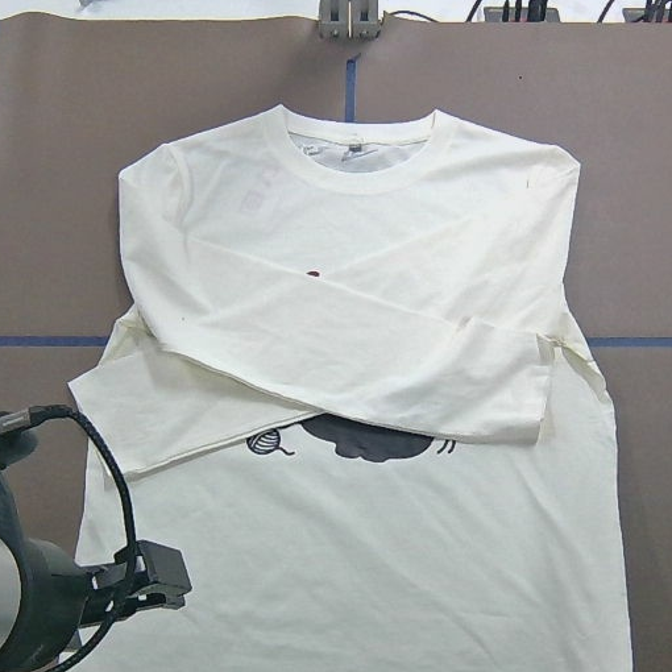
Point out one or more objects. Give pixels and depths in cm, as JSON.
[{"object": "aluminium frame post", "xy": [348, 8], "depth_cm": 98.9}]
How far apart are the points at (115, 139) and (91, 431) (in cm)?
33.9
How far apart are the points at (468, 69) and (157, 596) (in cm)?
66.1
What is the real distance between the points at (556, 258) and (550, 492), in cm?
24.4
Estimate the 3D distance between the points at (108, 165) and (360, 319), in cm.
32.6
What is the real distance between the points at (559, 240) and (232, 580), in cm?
46.7
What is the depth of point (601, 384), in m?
0.88
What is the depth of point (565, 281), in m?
0.92
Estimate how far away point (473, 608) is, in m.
0.81
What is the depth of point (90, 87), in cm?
100.9
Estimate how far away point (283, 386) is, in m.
0.87
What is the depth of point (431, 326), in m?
0.90
